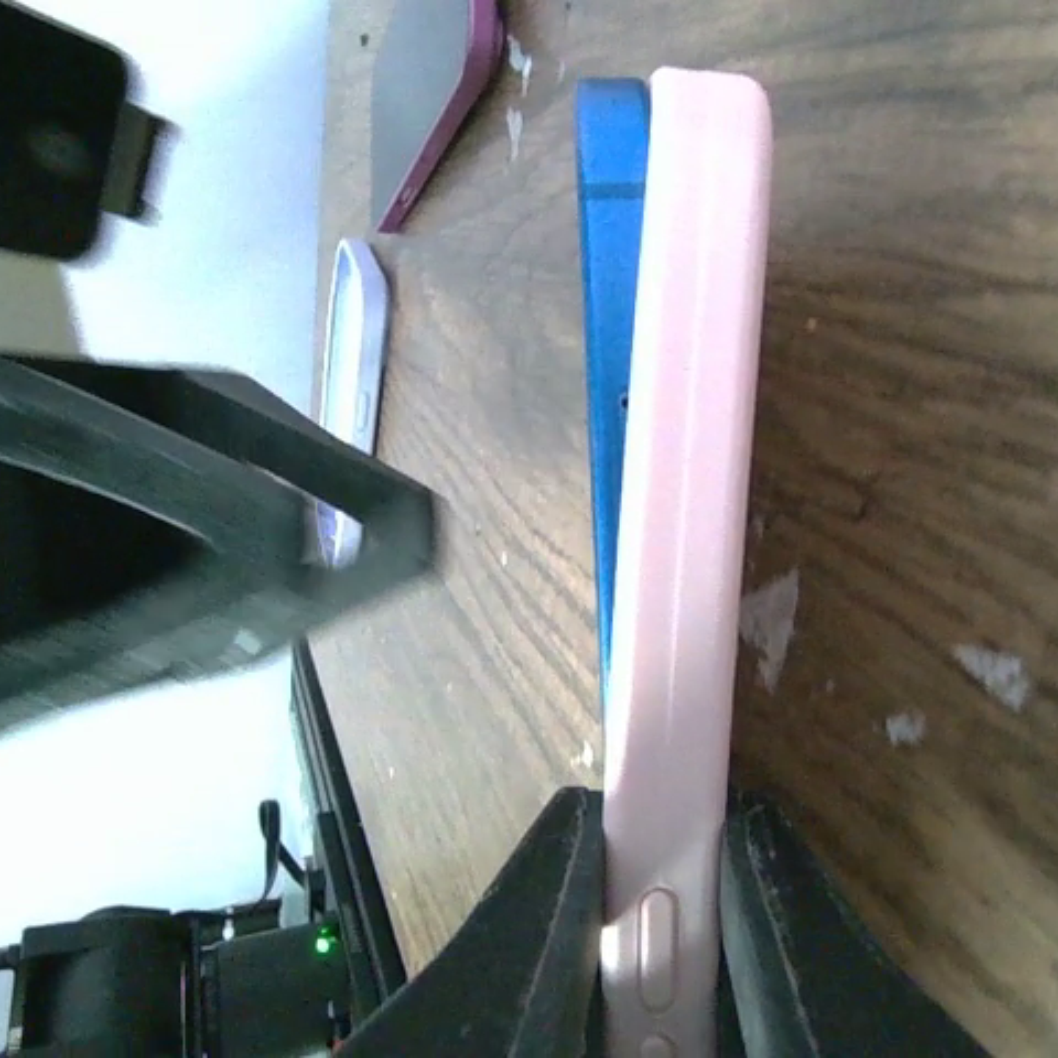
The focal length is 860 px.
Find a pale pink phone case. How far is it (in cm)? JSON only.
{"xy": [708, 144], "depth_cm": 7.7}
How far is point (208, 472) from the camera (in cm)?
12.3
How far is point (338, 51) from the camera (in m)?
0.463
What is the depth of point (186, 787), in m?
0.710
